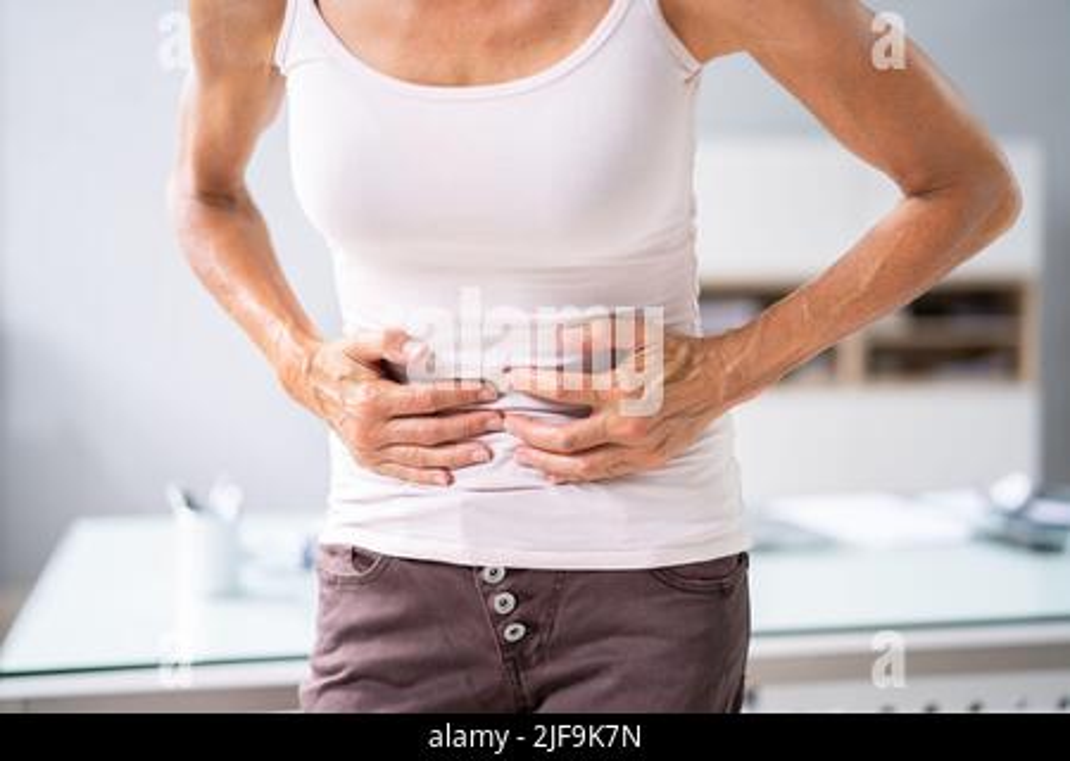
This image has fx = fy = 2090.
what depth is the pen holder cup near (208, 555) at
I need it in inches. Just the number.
95.0

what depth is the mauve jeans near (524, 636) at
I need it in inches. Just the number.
63.9

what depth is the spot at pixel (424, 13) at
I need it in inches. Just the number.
65.0

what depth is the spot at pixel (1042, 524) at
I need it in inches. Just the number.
106.4

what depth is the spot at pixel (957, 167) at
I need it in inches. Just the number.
64.6

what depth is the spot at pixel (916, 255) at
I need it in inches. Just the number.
65.4

